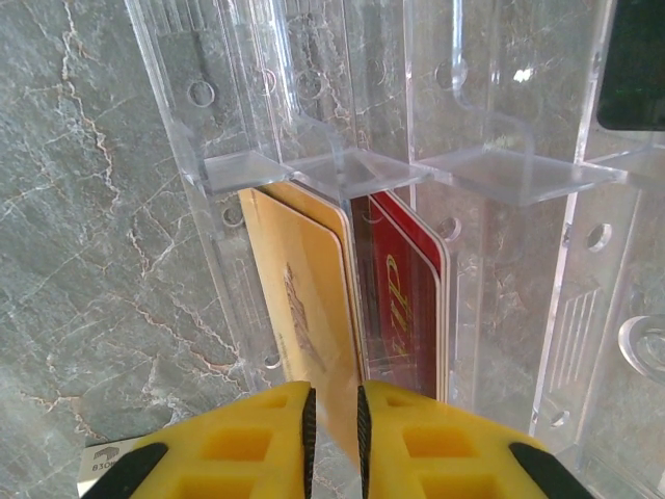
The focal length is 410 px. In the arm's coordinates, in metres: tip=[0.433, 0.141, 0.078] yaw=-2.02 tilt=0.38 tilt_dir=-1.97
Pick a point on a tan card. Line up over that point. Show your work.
Tan card: pixel (302, 301)
Spot straight below the gripper: (312, 350)
Gap right in the image: about -0.001 m
Gap up in the image: about 0.011 m
Image right, in the arm's axes = (cos(yaw), sin(yaw)) = (cos(-2.02), sin(-2.02)) = (-0.434, -0.901)
Image up, in the arm's axes = (-sin(yaw), cos(yaw)) = (0.901, -0.434)
Move = gap right * image right + gap up * image up = -0.001 * (-0.434, -0.901) + 0.011 * (0.901, -0.434) = (0.010, -0.004) m
New position = tip + move = (0.433, 0.141) + (0.010, -0.004) = (0.443, 0.137) m
Distance to move = sqrt(0.010^2 + (-0.004)^2) = 0.011 m
Already lined up (within 0.02 m)? 0.011 < 0.02, so yes
